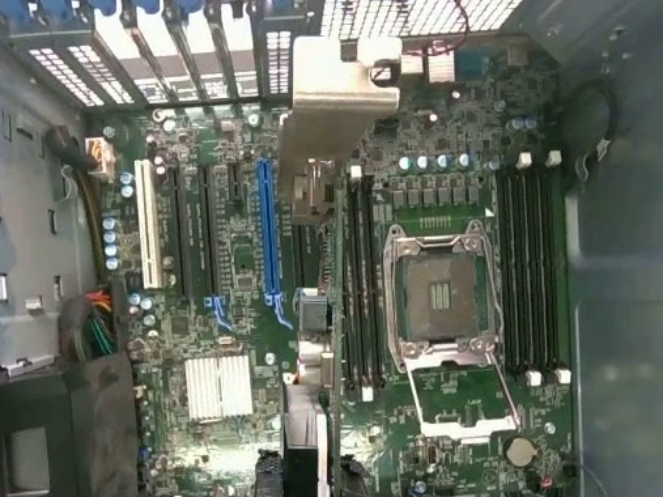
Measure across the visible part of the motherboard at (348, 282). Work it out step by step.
True size ~ 30.4 cm
Opposite edges: (128, 301), (564, 264)
Size in pixels = sqrt((564 - 128)**2 + (301 - 264)**2) = 438 px
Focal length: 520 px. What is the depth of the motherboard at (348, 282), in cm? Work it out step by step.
Distance = focal length * true size / size in pixels = 520 * 30.4 / 438 = 36.1 cm
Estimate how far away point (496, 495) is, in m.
0.377
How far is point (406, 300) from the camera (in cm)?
35.8
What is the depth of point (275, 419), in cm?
36.3
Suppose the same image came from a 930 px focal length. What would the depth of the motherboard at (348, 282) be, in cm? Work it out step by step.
Distance = focal length * true size / size in pixels = 930 * 30.4 / 438 = 64.5 cm
